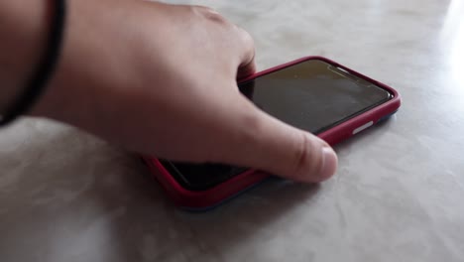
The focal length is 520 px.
Operator: The cell phone near [292, 104] is further than the red phone case near [260, 176] by how much? (in centimeters) A rough figure will do.
Robot: 4
Operator: Taking depth into account, what's the distance between the red phone case near [260, 176] and the cell phone near [292, 104]? (in centimeters) A rough figure will do.
Robot: 6
Operator: depth from camera for the surface at [82, 72]
(in centimeters) A rough figure will do.
Robot: 18
Operator: For this image, determine the depth of the surface at [210, 180]. (in centimeters) A rough figure will do.
Robot: 23
Operator: What's the range from the camera to the surface at [416, 52]? (in centimeters) A rough figure will do.
Robot: 36
